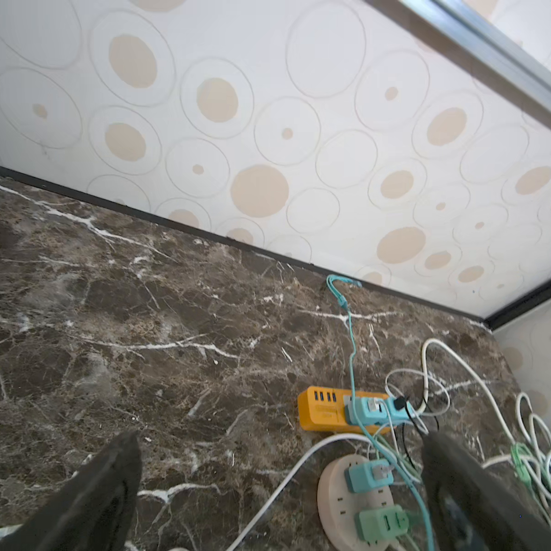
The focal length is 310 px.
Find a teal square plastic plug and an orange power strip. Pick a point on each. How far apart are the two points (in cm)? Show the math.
Teal square plastic plug: pixel (384, 523), depth ≈ 34.3 cm
Orange power strip: pixel (323, 402), depth ≈ 44.5 cm
Difference in the image plane ≈ 10.2 cm
Depth difference = 44.5 - 34.3 = 10.2 cm
Total distance = √(difference in the image plane² + depth difference²) = √(10.2² + 10.2²) = 14.4 cm
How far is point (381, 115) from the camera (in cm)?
46.7
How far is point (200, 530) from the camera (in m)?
0.327
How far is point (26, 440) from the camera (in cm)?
30.7
